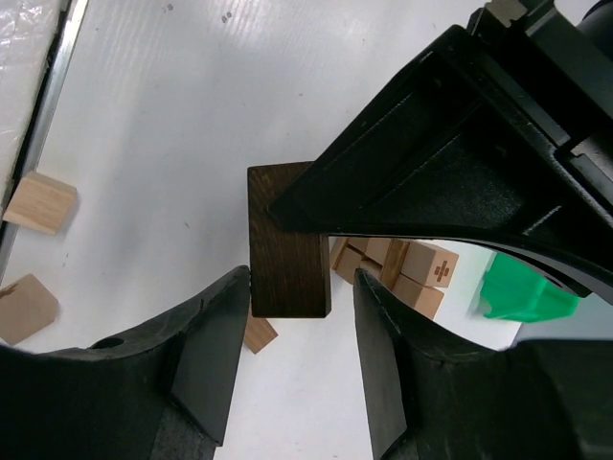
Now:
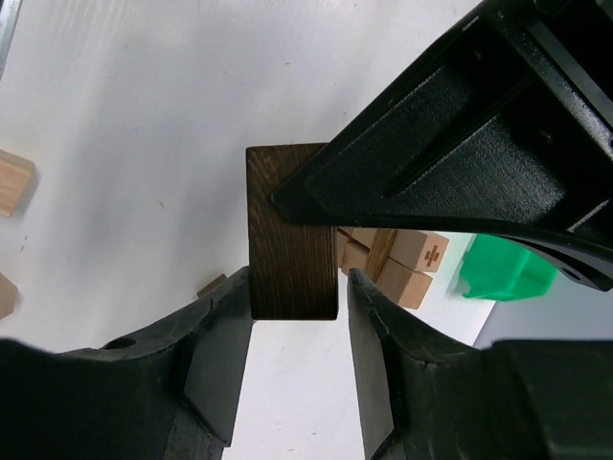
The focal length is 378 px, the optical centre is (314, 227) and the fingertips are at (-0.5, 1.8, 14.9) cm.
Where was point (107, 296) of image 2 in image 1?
[136, 309]
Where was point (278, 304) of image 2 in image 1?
[274, 304]
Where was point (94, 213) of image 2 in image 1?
[126, 233]
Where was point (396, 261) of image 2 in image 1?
[407, 276]
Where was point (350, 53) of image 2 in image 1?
[358, 83]
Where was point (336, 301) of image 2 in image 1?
[325, 298]
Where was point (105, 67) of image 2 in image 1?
[139, 104]
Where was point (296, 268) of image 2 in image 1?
[289, 271]
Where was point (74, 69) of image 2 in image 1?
[112, 106]
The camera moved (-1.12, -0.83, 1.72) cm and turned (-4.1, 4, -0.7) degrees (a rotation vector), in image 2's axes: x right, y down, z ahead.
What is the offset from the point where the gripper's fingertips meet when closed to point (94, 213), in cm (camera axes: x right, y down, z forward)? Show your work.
Same point in image 1: (126, 233)
Lens distortion: small
Corrected for the turn = (126, 233) rotated by (4.1, -4, 0.7) degrees = (92, 203)
Disparity in y = 203 - 213 = -10 px
Pixels from centre = 203 - 227 = -24 px
Depth = (focal length * move down - pixels from centre * move ahead) / disparity = (378 * (-0.83) - (-24) * 1.72) / (-10) = (-313.74 - (-41.28)) / (-10) = -272.46 / (-10) = 27.2 cm
Right of the camera ~ -16.0 cm
Down from the camera ~ -1.1 cm
From the fingertips = (right, down, depth) - fingertips = (-16.0, -1.1, 27.2) - (-0.5, 1.8, 14.9) = (-15.5, -2.9, 12.3) cm
Between the fingers? no
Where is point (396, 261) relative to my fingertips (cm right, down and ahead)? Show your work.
Same point in image 1: (407, 276)
Lens distortion: small
Corrected for the turn = (407, 276) rotated by (4.1, -4, 0.7) degrees = (378, 249)
Disparity in x = 378 - 396 = -18 px
Pixels from centre = 378 - 314 = 64 px
Depth = (focal length * move right - pixels from centre * move ahead) / disparity = (378 * (-1.12) - 64 * 1.72) / (-18) = (-423.36 - 110.08) / (-18) = -533.44 / (-18) = 29.6 cm
Right of the camera = (x - centre x) * depth / focal length = (396 - 314) * 29.6 / 378 = 6.4 cm
Down from the camera = (y - centre y) * depth / focal length = (261 - 227) * 29.6 / 378 = 2.7 cm
From the fingertips = (right, down, depth) - fingertips = (6.4, 2.7, 29.6) - (-0.5, 1.8, 14.9) = (6.9, 0.9, 14.7) cm
Between the fingers? no
